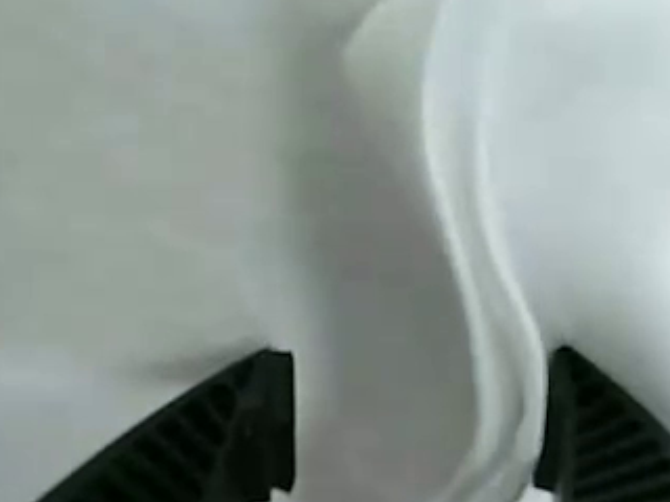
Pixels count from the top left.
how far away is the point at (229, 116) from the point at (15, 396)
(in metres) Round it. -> 0.06 metres
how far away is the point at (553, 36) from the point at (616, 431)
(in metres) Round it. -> 0.05 metres
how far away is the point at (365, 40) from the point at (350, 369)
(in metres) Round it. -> 0.05 metres
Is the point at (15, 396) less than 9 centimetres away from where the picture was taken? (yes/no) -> No
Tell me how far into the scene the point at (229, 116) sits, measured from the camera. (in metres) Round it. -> 0.12 metres
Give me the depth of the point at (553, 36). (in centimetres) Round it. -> 11 centimetres
